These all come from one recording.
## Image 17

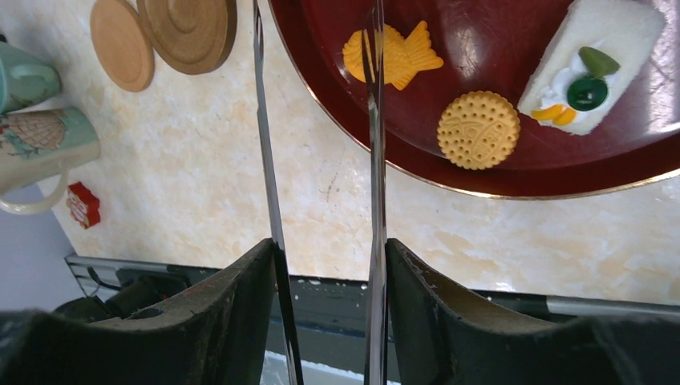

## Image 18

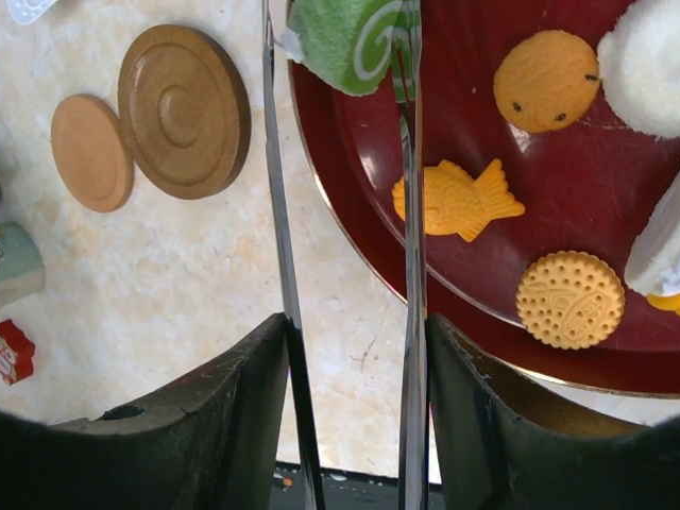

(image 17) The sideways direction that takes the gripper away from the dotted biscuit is left.
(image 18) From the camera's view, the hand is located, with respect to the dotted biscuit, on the left.
